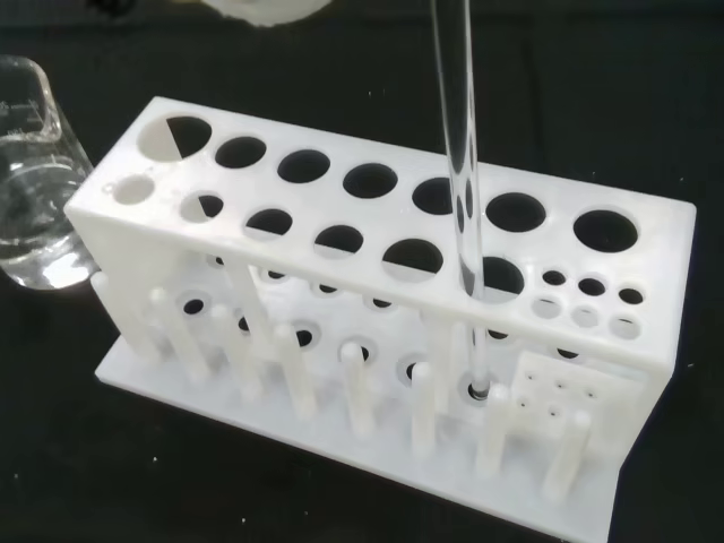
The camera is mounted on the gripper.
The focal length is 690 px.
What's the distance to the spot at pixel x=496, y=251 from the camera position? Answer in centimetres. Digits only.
24.2
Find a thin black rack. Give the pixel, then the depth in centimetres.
Not visible
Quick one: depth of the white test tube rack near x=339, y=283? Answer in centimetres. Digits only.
24.3
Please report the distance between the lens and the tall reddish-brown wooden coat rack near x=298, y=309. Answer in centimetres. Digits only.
Tall reddish-brown wooden coat rack not visible
